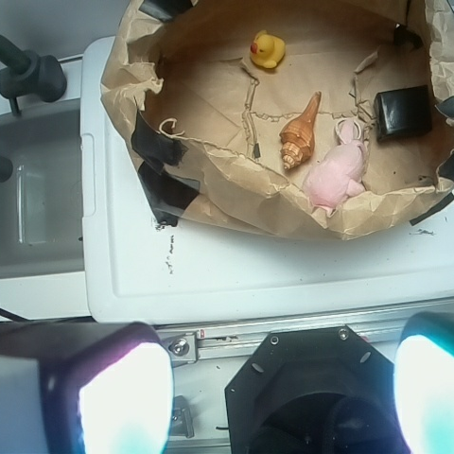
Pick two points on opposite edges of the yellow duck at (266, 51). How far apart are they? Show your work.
Real size ≈ 3.0 cm
Edges: (259, 67), (274, 36)
Size in the image = √((274 - 259)² + (67 - 36)²) = 34 px
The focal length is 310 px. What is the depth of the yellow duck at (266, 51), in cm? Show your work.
Distance from the camera = focal length × real size / size in the image = 310 × 3.0 / 34 = 27.4 cm
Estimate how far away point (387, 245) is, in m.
0.286
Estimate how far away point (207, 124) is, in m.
0.294
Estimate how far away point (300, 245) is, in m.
0.289
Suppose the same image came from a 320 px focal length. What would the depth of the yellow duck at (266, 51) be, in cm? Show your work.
Distance from the camera = focal length × real size / size in the image = 320 × 3.0 / 34 = 28.2 cm
